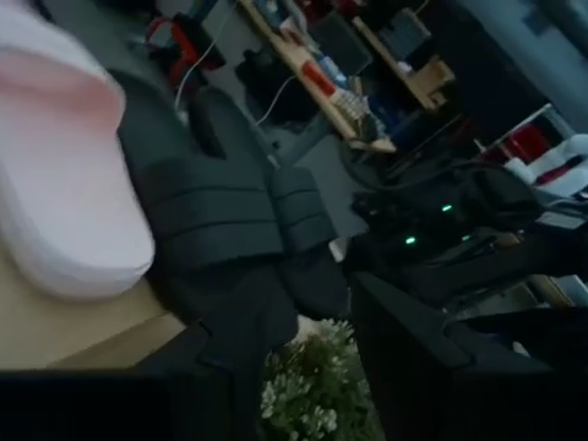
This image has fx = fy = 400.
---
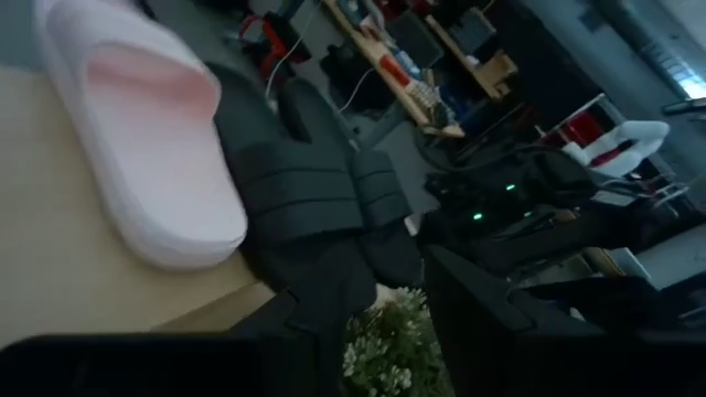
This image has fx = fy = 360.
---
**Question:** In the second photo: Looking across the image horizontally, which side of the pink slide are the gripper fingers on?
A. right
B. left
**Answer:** A

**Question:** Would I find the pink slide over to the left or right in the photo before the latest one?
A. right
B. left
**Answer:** B

